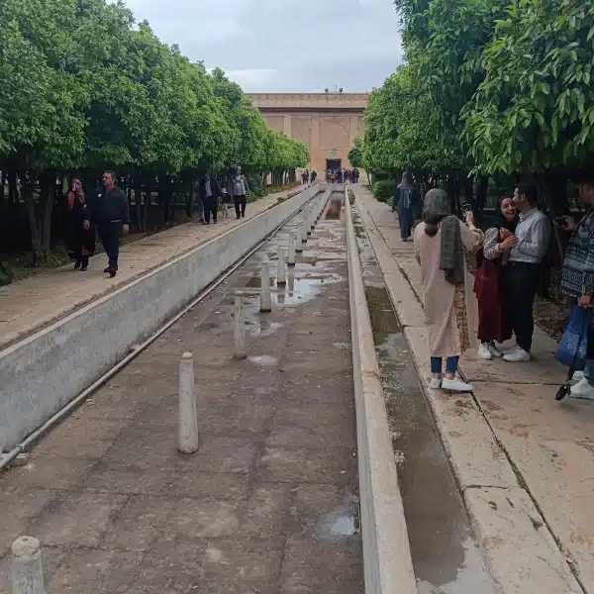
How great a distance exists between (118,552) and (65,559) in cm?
30

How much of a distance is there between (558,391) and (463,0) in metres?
4.26

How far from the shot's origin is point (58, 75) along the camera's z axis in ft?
37.7

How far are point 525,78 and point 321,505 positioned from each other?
11.6 ft

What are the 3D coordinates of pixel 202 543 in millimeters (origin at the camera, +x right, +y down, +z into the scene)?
(-576, 1499, 4133)

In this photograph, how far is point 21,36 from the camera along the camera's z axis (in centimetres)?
986

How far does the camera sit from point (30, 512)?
4566mm

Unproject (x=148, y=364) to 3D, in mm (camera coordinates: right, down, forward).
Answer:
(-1788, 814, 8141)

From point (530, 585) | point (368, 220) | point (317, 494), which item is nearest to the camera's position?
point (530, 585)

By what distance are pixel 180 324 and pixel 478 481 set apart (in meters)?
6.89

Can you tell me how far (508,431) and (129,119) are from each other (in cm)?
1091

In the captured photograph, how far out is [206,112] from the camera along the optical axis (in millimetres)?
21109

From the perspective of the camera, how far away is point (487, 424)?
199 inches

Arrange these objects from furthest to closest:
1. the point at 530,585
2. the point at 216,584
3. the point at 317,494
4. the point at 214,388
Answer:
the point at 214,388
the point at 317,494
the point at 216,584
the point at 530,585

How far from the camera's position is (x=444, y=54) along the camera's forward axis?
23.6ft

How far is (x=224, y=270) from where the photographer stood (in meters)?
15.3

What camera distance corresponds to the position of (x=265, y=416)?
6.36 meters

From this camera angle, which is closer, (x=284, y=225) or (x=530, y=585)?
(x=530, y=585)

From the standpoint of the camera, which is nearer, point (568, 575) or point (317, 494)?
point (568, 575)

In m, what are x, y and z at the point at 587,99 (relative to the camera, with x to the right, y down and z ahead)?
(2.13, -1.45, 4.98)

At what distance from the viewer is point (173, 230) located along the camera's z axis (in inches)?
856

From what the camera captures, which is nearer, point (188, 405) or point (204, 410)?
point (188, 405)

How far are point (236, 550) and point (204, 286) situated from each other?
9385 millimetres
